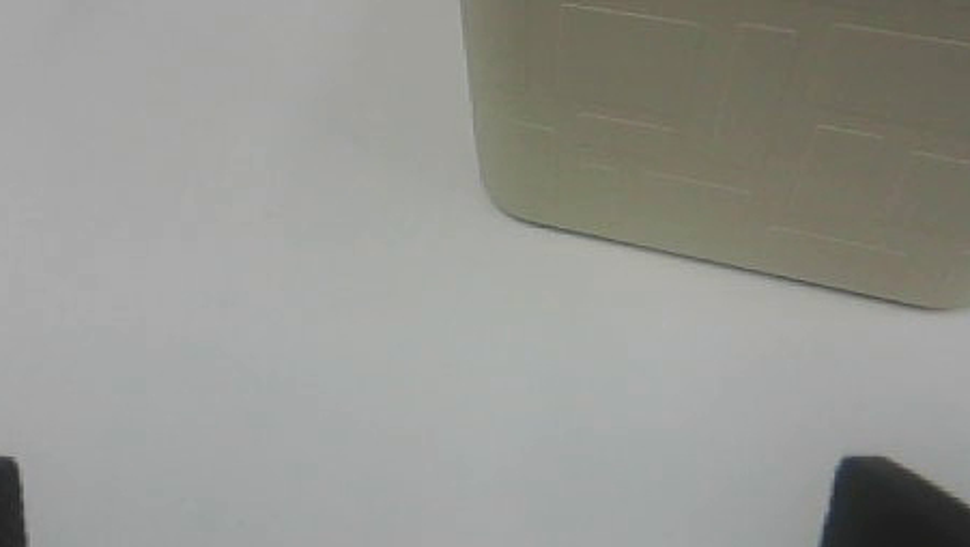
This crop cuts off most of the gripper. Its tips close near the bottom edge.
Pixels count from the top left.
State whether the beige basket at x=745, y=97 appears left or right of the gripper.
Right.
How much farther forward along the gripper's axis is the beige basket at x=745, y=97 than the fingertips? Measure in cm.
25.6 centimeters.
